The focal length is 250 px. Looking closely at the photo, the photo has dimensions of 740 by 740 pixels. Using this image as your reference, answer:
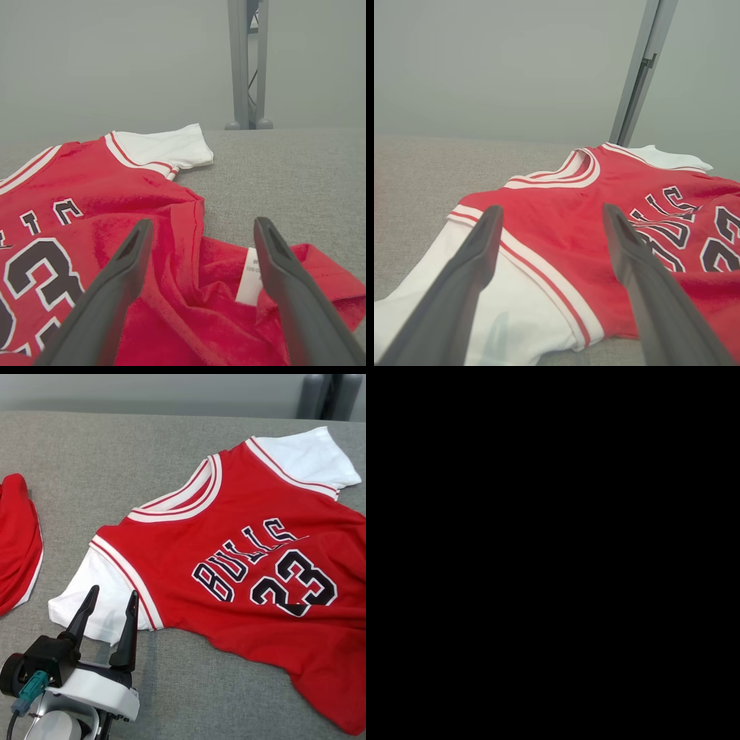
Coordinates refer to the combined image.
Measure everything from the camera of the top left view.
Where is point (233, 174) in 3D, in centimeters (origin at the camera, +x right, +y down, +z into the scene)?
(5.0, -0.9, 24.6)

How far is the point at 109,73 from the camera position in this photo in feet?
1.974

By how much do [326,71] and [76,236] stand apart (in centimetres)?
55.5

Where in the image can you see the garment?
[89,177]

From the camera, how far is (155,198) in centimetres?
20.1

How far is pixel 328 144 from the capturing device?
0.269 metres

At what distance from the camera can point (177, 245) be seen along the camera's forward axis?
14.4 cm

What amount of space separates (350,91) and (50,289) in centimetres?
61.4

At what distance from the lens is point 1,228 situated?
0.224 metres

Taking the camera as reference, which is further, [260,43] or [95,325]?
[260,43]

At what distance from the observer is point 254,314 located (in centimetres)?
12.4

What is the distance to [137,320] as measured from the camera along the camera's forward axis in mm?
130

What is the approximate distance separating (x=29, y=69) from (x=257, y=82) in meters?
0.535

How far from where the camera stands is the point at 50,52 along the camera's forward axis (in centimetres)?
60.0

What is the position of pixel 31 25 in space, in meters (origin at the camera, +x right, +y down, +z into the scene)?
(-0.320, -0.334, 0.570)

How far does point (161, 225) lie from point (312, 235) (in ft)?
0.350

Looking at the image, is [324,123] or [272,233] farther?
[324,123]

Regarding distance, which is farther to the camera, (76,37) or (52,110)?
(52,110)
